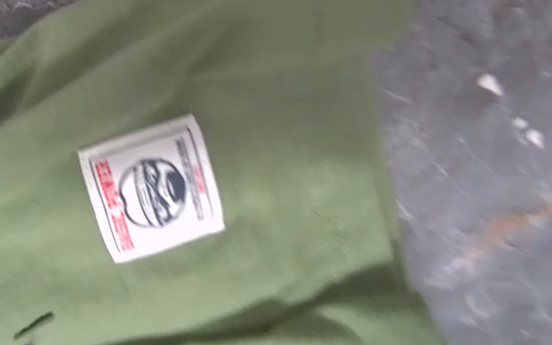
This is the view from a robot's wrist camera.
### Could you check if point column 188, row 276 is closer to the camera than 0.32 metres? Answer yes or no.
Yes.

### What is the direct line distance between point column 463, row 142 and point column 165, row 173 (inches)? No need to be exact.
About 4 inches.

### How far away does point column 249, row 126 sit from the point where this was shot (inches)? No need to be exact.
About 6 inches.

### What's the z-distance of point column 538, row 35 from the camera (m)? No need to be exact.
About 0.17 metres.

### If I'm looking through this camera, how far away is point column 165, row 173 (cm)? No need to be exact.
About 14 centimetres.

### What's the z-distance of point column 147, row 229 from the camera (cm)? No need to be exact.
About 14 centimetres.

